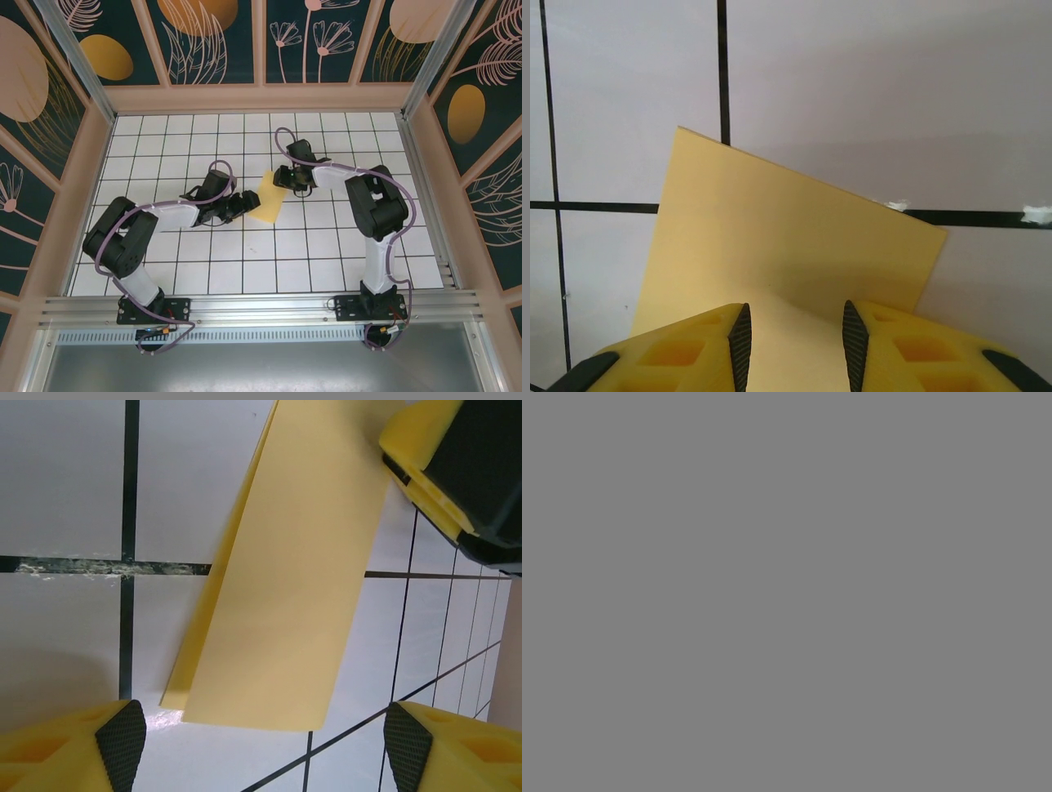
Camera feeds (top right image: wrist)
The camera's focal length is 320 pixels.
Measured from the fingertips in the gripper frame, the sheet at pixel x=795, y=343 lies 0.1 cm to the left, 1.5 cm down and 0.4 cm forward.
